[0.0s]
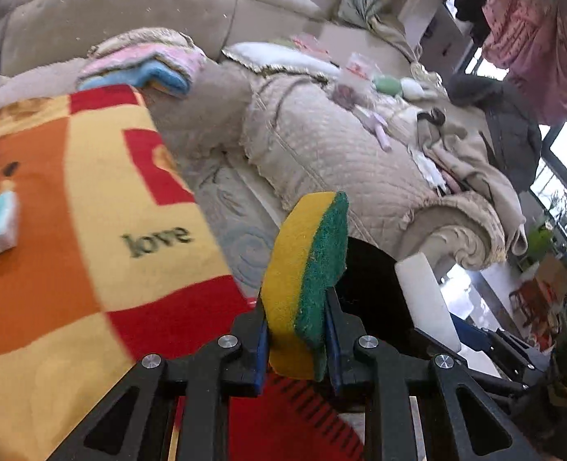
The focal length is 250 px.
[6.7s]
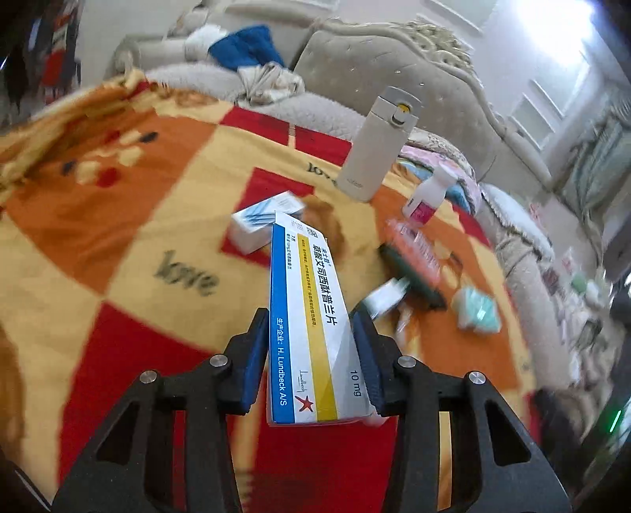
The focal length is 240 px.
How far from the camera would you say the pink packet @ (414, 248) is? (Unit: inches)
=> 9.8 inches
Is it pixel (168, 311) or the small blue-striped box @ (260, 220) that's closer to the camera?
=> pixel (168, 311)
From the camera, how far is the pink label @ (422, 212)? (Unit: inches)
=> 14.3 inches
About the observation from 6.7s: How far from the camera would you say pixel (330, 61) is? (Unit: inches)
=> 44.3 inches
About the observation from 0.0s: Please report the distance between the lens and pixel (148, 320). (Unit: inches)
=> 5.6 inches
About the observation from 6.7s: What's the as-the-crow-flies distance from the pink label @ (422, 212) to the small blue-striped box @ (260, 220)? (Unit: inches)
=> 10.8 inches
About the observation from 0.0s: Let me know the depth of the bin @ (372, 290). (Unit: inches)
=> 12.6 inches
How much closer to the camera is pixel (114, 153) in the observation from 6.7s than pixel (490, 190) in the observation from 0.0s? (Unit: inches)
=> 15.7 inches
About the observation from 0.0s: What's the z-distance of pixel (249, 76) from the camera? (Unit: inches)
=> 43.1 inches
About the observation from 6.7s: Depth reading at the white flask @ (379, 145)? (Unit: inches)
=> 11.4 inches
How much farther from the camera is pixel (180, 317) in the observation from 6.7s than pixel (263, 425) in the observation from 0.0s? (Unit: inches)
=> 1.6 inches
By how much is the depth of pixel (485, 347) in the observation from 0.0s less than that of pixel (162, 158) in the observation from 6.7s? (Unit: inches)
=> 4.0 inches
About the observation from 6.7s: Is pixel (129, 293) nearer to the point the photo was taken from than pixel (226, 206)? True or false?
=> true
